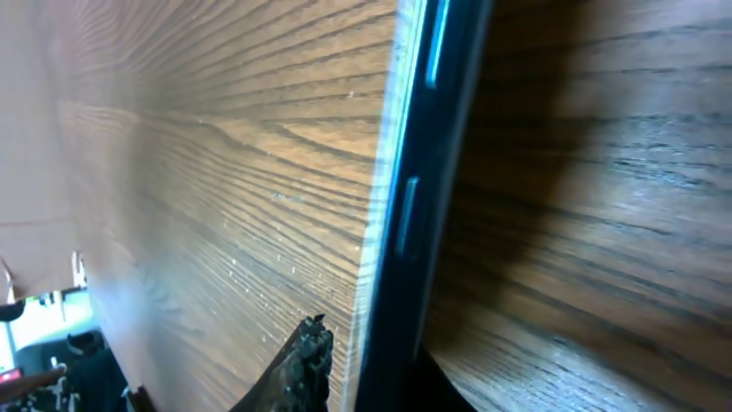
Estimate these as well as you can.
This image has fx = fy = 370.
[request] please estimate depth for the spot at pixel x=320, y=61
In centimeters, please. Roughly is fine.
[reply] 14 centimeters
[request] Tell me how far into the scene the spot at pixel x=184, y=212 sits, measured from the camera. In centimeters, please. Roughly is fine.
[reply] 28 centimeters
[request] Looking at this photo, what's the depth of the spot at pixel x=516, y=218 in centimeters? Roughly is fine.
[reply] 10 centimeters
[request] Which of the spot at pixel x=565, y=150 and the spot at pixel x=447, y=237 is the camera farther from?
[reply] The spot at pixel x=447, y=237
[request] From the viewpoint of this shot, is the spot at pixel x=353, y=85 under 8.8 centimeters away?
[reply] No
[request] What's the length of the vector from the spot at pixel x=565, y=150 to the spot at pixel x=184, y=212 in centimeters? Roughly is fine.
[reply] 26 centimeters
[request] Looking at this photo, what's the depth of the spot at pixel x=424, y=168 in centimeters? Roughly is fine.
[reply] 9 centimeters
